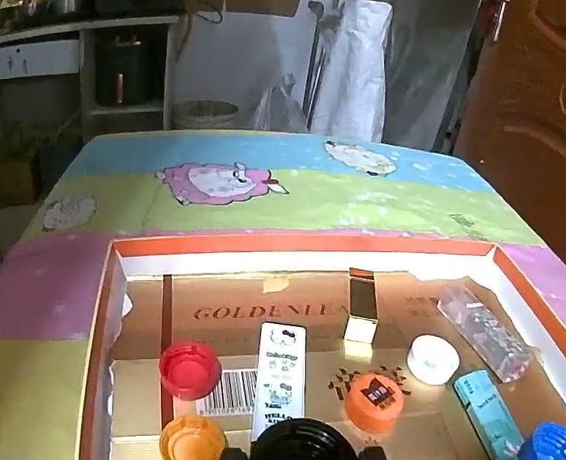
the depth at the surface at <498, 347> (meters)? The surface at <498, 347> sits about 0.252 meters away.
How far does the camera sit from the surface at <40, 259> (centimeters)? 31.6 centimeters from the camera.
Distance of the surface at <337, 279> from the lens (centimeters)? Its depth is about 32.5 centimeters.
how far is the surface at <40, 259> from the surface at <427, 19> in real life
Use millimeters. It comes to 1709 millimeters.
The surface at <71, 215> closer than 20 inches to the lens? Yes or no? Yes
